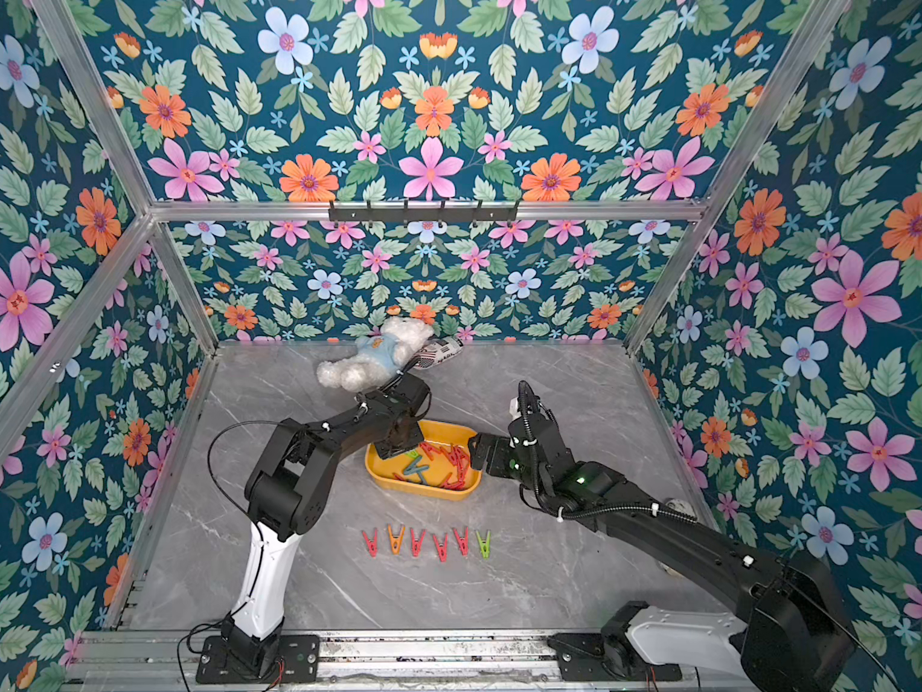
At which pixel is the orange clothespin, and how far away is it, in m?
(395, 541), 0.873 m
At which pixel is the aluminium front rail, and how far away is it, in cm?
(122, 660), 76.5 cm
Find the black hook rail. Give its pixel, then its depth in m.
(369, 215), 0.939 m
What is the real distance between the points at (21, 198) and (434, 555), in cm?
90.5
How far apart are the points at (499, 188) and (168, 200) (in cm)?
70.0
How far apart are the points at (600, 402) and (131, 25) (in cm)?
118.7
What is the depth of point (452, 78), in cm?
76.9
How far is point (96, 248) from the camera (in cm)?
82.2
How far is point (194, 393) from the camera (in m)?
1.179
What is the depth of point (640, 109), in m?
0.811
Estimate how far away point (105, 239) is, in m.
0.851
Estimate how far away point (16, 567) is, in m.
0.659
